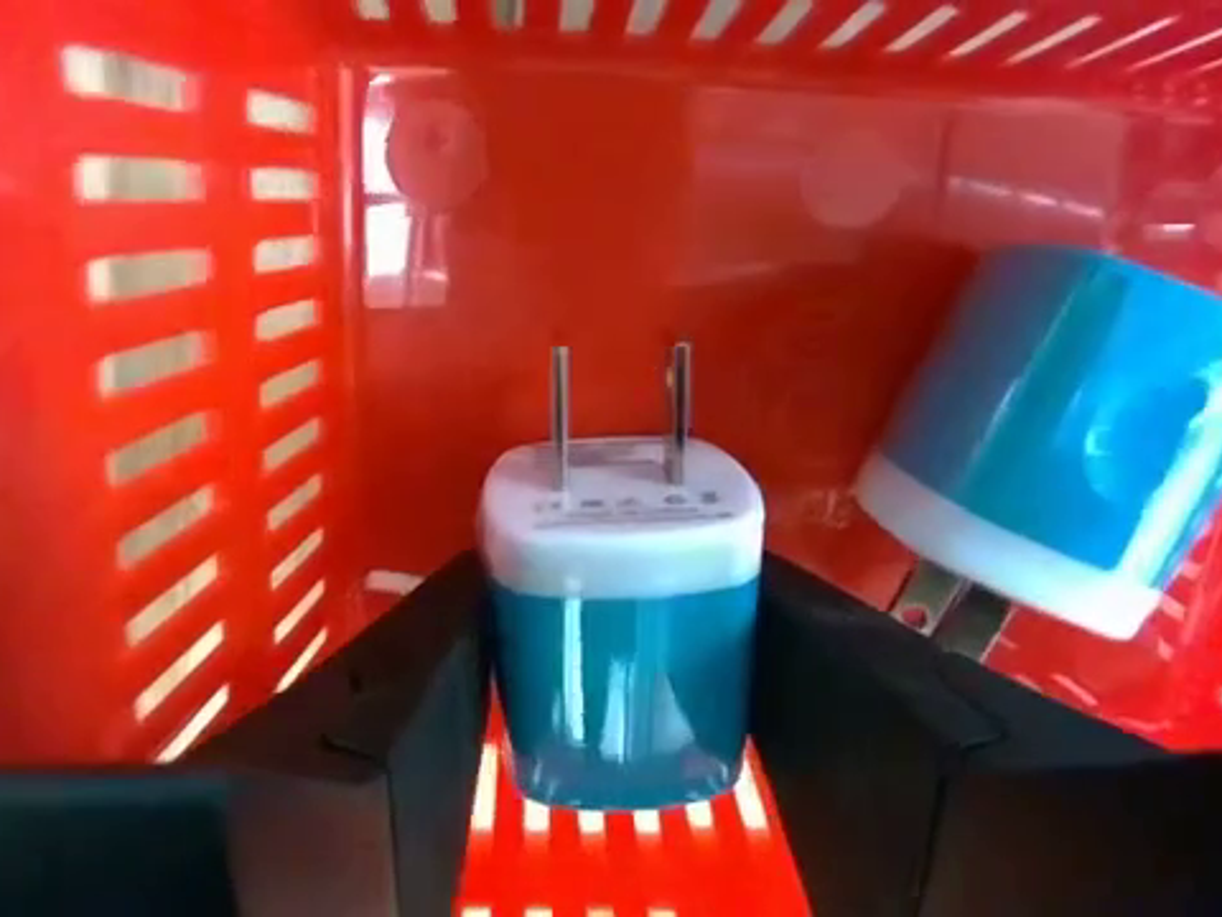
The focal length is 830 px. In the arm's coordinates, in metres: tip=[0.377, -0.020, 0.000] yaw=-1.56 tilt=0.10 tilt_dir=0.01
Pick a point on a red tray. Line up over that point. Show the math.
Red tray: pixel (120, 383)
Spot straight below the gripper: (628, 592)
Offset right in the picture ≈ -0.045 m
Offset up in the picture ≈ 0.033 m
Picture right, in the arm's axes = (cos(yaw), sin(yaw)) = (cos(-1.56), sin(-1.56)) = (0.011, -1.000)
Picture up, in the arm's axes = (-sin(yaw), cos(yaw)) = (1.000, 0.011)
Move = offset right * picture right + offset up * picture up = -0.045 * (0.011, -1.000) + 0.033 * (1.000, 0.011) = (0.033, 0.045) m
New position = tip + move = (0.377, -0.020) + (0.033, 0.045) = (0.410, 0.025) m
Distance to move = sqrt(0.033^2 + 0.045^2) = 0.056 m
Lined up before moving (within 0.02 m)? 0.056 >= 0.02, so no
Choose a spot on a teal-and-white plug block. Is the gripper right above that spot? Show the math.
Teal-and-white plug block: pixel (622, 650)
Spot straight below the gripper: (628, 592)
Offset right in the picture ≈ -0.002 m
Offset up in the picture ≈ 0.002 m
Picture right, in the arm's axes = (cos(yaw), sin(yaw)) = (cos(-1.56), sin(-1.56)) = (0.011, -1.000)
Picture up, in the arm's axes = (-sin(yaw), cos(yaw)) = (1.000, 0.011)
Move = offset right * picture right + offset up * picture up = -0.002 * (0.011, -1.000) + 0.002 * (1.000, 0.011) = (0.002, 0.002) m
New position = tip + move = (0.377, -0.020) + (0.002, 0.002) = (0.379, -0.018) m
Distance to move = sqrt(0.002^2 + 0.002^2) = 0.003 m
Lined up (within 0.02 m)? 0.003 < 0.02, so yes
